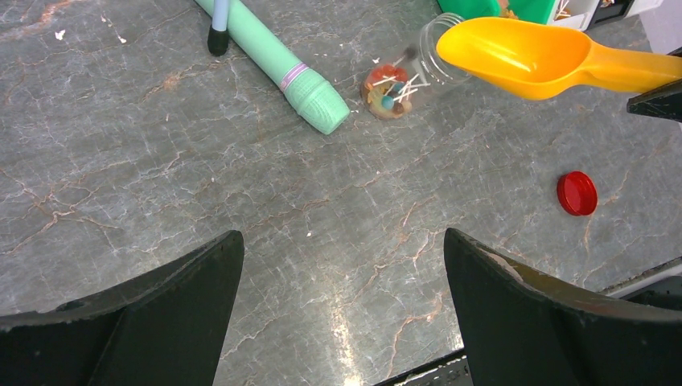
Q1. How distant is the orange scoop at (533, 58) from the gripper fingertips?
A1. About 239 millimeters.

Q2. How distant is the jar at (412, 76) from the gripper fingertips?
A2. About 249 millimeters.

